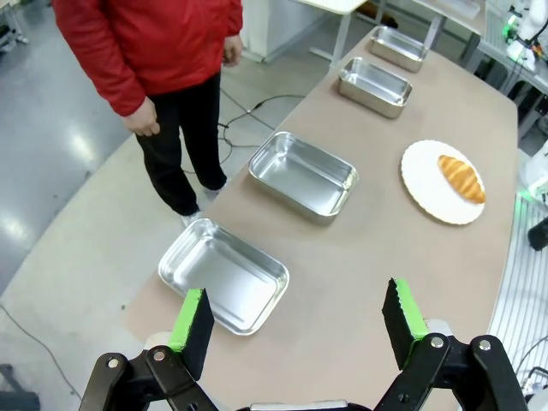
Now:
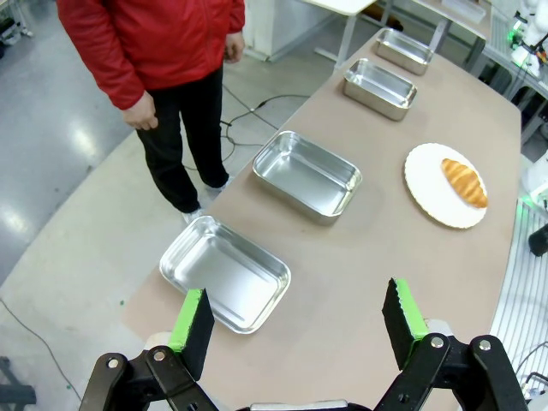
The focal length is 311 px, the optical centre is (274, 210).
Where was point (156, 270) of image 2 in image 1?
[155, 274]
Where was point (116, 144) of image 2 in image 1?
[114, 148]
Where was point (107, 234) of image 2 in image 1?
[107, 238]
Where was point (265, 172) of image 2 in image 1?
[262, 173]
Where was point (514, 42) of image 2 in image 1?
[509, 37]
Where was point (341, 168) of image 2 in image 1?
[337, 167]
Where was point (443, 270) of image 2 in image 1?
[442, 266]
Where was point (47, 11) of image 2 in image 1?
[42, 17]
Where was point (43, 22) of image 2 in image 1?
[38, 28]
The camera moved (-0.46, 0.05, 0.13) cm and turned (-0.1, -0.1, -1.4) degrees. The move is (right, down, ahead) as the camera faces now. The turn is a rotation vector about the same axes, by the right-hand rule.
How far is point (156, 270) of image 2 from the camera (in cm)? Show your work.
In image 1: (155, 274)
Lens distortion: too large to triangulate
Estimated depth: about 49.9 cm
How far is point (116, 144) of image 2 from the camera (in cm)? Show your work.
In image 1: (114, 148)
Lens distortion: too large to triangulate
Estimated depth: about 171.7 cm
